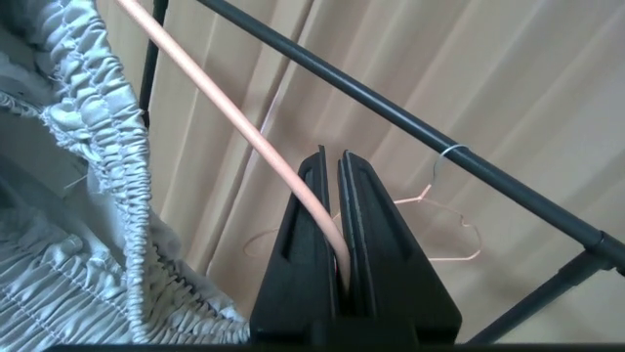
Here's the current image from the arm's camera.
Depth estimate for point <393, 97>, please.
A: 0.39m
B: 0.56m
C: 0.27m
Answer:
B
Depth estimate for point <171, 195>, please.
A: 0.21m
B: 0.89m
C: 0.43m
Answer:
B
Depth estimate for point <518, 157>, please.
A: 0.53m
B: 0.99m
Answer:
A
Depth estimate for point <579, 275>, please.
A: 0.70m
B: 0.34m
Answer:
B
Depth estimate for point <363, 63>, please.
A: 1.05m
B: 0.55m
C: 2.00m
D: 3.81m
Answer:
B
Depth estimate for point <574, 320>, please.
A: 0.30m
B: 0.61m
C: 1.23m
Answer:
B
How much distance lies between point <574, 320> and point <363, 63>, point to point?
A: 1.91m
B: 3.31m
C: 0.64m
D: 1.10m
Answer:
C
